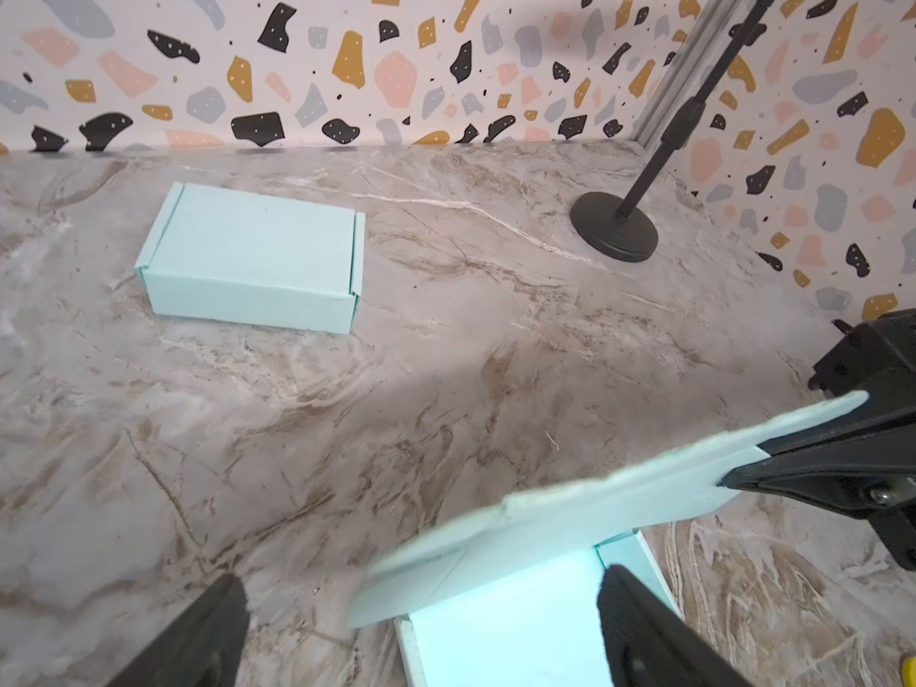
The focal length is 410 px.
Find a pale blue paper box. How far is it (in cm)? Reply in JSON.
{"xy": [242, 258], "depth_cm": 31.3}
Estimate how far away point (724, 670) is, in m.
0.065
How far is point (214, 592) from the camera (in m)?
0.086
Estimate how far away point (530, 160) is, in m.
0.593
